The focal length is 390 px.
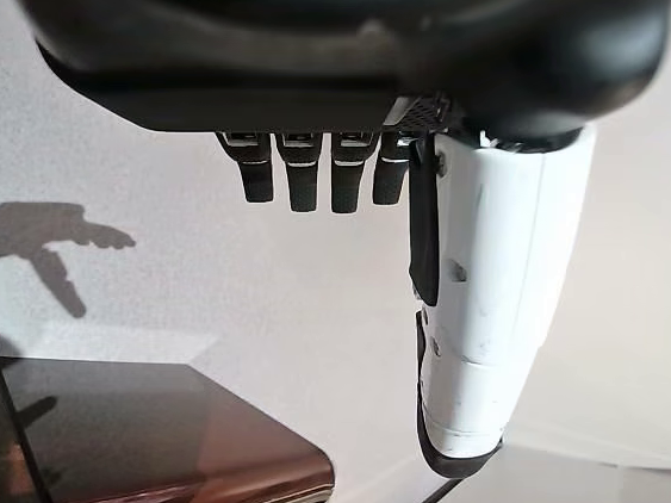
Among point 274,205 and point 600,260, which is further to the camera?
point 600,260

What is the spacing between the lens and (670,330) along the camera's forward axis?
49.73 inches

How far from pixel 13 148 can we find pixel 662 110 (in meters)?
1.62

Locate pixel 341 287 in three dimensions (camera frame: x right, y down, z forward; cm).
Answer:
(1.4, 9.6, 101.2)

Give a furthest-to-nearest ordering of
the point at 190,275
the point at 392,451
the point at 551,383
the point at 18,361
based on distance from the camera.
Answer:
the point at 551,383 → the point at 392,451 → the point at 190,275 → the point at 18,361

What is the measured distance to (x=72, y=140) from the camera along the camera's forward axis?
581 millimetres

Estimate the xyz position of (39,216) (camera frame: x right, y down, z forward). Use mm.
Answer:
(-424, -50, 542)

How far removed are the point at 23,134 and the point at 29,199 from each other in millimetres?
96

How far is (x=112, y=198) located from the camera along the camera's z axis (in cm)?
61.8

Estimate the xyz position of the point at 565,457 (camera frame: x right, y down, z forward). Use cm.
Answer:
(87.0, 77.8, 150.6)

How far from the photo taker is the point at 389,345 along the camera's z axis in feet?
3.75

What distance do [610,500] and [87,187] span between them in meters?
1.59

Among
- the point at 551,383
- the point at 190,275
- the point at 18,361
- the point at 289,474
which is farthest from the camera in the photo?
the point at 551,383

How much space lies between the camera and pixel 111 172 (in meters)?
0.62

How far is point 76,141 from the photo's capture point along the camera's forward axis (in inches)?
23.05

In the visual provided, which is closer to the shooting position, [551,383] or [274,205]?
[274,205]

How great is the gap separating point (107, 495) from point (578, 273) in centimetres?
151.1

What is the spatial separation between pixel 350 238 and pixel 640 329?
104.4cm

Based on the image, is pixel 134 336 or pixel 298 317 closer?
pixel 134 336

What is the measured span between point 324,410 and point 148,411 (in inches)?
22.29

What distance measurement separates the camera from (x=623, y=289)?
51.72 inches

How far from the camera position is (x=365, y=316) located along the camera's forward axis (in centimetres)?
107.1

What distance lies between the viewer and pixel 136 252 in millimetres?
639
